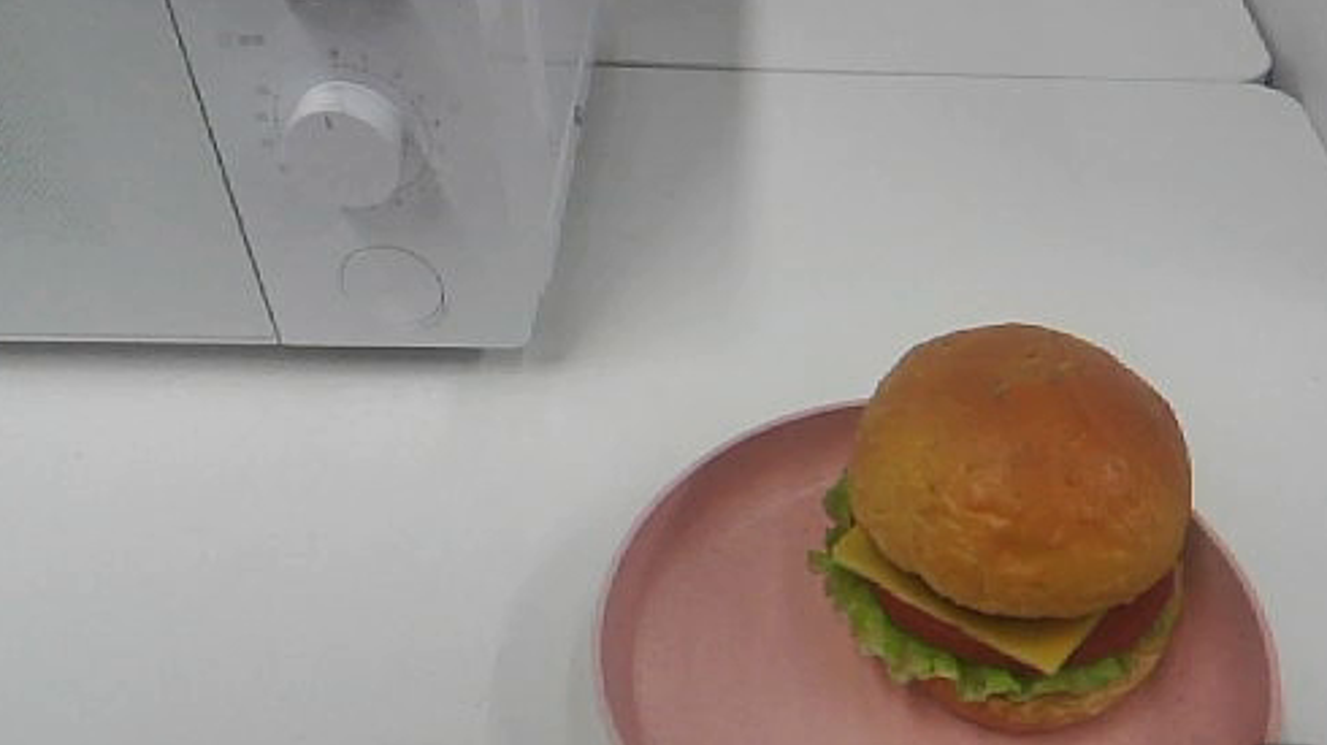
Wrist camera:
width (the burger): 10.6 cm
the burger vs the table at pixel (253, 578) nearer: the burger
